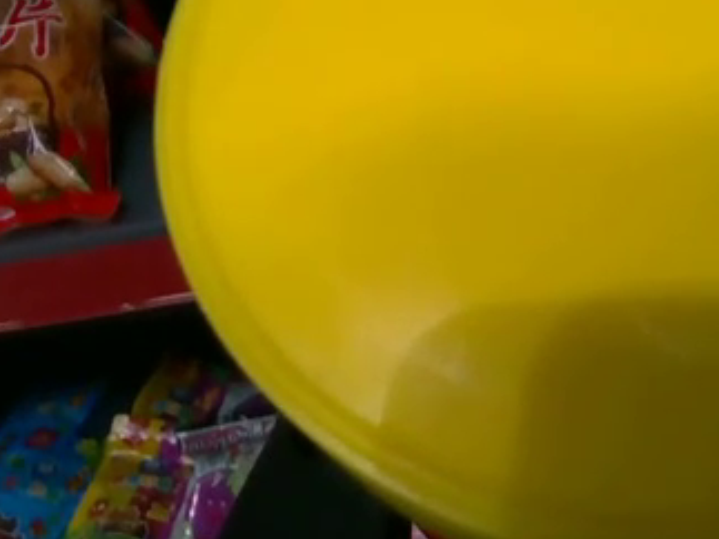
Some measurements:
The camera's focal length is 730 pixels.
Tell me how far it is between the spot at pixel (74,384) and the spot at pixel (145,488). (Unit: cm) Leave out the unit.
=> 21.7
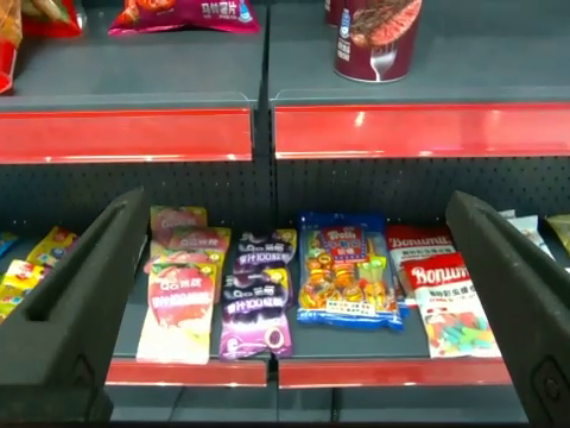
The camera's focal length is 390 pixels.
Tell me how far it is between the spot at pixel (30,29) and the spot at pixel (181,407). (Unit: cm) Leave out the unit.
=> 80.3
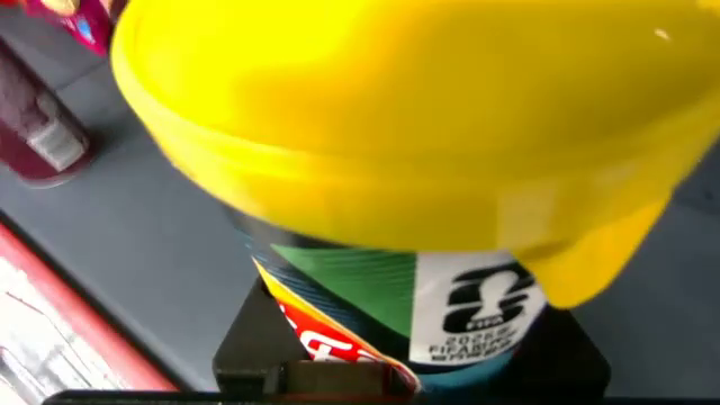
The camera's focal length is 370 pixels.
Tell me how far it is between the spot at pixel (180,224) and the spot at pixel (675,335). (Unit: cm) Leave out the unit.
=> 33.6
